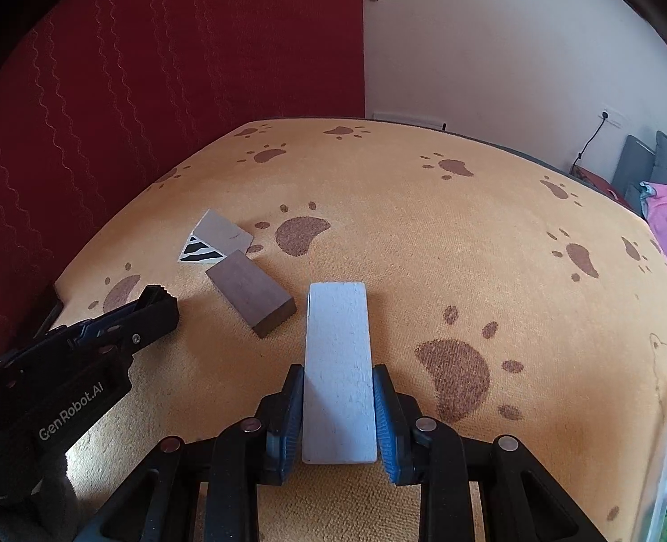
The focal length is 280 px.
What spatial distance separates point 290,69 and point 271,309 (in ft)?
2.398

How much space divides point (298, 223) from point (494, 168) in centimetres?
24.6

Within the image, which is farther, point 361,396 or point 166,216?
point 166,216

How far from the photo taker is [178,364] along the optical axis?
0.132 metres

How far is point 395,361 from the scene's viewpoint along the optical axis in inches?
5.05

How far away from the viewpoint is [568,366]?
0.112 metres

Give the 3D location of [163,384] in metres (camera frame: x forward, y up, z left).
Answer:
(0.123, -0.060, 0.096)

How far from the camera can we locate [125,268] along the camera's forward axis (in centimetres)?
19.5

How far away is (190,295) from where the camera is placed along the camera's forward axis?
16.7cm

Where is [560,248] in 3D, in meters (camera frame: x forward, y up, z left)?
(0.180, 0.027, -0.196)

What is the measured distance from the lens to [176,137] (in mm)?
347

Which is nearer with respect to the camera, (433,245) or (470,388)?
(470,388)

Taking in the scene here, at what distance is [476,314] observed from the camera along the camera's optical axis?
144 millimetres

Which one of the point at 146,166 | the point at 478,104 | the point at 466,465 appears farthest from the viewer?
the point at 478,104

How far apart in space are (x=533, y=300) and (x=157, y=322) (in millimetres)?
228

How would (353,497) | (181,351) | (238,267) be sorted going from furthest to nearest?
1. (238,267)
2. (181,351)
3. (353,497)

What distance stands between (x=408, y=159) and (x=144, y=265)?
28.2cm

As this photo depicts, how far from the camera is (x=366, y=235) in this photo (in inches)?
7.64

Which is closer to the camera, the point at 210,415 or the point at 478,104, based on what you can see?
the point at 210,415

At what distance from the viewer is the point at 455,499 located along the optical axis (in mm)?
40

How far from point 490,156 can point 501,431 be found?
333 mm

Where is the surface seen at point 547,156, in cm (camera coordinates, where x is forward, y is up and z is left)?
(107.4, 66.8, -114.5)

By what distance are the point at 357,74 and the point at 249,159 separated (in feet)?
3.776
